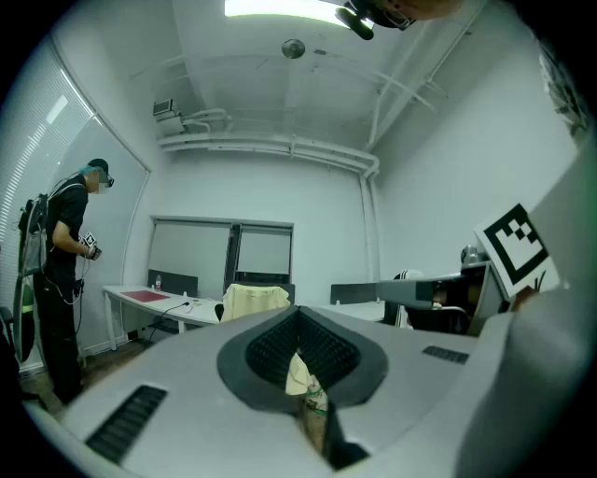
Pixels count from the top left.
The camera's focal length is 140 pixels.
Is the camera closer to the surface at x=225, y=252 than to the surface at x=409, y=294? Return a boolean. Answer: false
Which one is less deep in the scene, the surface at x=355, y=132 or the surface at x=341, y=280? Answer: the surface at x=341, y=280
Depth estimate for the surface at x=239, y=127, please. [metres] Answer: 1.83 m
Next, the distance between the surface at x=225, y=252 and the surface at x=355, y=132. [metres] Answer: 2.88 m
